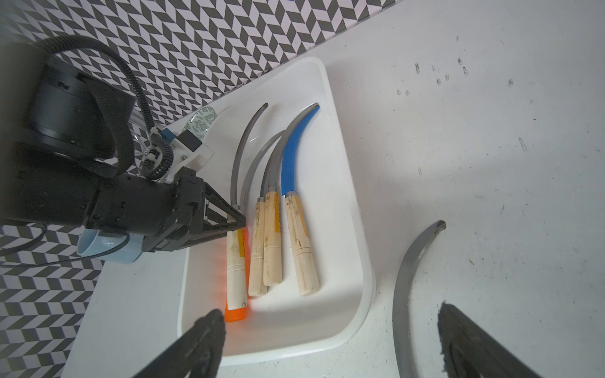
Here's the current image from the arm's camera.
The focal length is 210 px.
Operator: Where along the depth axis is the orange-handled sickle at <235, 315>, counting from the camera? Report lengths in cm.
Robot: About 28.2 cm from the camera.
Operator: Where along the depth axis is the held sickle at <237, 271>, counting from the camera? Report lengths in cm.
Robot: About 29.8 cm from the camera.
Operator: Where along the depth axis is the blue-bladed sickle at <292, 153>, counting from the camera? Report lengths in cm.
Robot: About 34.5 cm from the camera.
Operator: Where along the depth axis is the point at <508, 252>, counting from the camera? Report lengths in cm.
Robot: About 18.9 cm from the camera.
